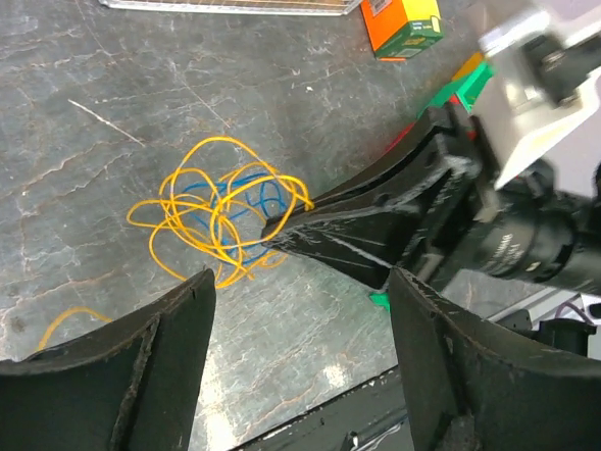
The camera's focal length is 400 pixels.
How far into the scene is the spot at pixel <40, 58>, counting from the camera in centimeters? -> 32.9
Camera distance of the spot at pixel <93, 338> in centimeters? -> 8.5
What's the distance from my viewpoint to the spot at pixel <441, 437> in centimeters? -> 9.1
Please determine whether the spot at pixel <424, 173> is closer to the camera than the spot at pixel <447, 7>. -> yes
